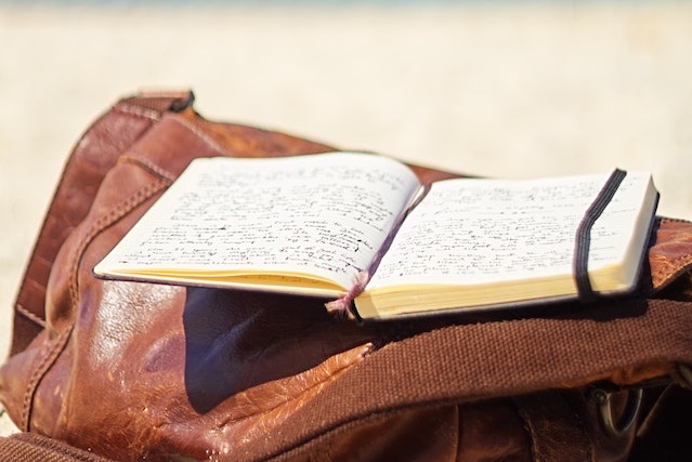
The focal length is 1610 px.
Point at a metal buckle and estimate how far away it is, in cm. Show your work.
Location: (608, 411)
Edge pixels: (599, 419), (691, 371)
Apparent size = √((691 - 599)² + (419 - 371)²) = 104 px
True size ≈ 4.7 cm
Distance = focal length × true size / apparent size = 1610 × 4.7 / 104 = 72.8 cm
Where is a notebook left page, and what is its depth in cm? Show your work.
Location: (266, 224)
Edge pixels: (94, 269), (409, 198)
Apparent size = √((409 - 94)² + (269 - 198)²) = 323 px
True size ≈ 15.2 cm
Distance = focal length × true size / apparent size = 1610 × 15.2 / 323 = 75.8 cm
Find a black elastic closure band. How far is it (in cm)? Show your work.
Location: (587, 235)
Edge pixels: (579, 299), (615, 169)
Apparent size = √((615 - 579)² + (299 - 169)²) = 135 px
True size ≈ 5.8 cm
Distance = focal length × true size / apparent size = 1610 × 5.8 / 135 = 69.2 cm
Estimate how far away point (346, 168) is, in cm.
81.7
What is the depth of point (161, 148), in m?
0.875
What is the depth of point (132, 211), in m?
0.837
